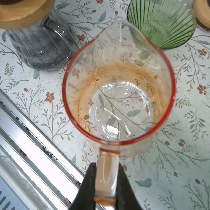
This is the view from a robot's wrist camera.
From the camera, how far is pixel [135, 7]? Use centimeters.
17.0 cm.

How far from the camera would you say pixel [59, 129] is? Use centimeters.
21.4 cm.

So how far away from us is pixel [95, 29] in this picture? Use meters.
0.248 m.

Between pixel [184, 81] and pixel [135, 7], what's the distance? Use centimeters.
15.4 cm.

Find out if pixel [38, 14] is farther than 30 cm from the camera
No.

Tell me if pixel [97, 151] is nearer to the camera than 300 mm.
Yes.

